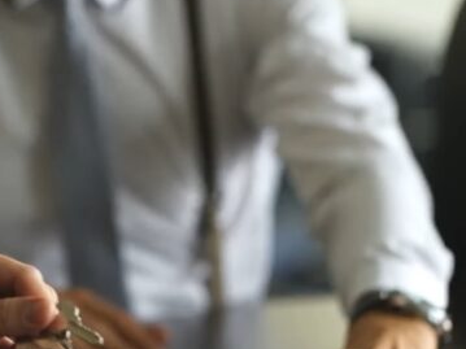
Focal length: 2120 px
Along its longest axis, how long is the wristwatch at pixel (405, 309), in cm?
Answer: 7.1 centimetres.
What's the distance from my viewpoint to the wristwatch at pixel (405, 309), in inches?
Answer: Somewhere near 62.1 inches.
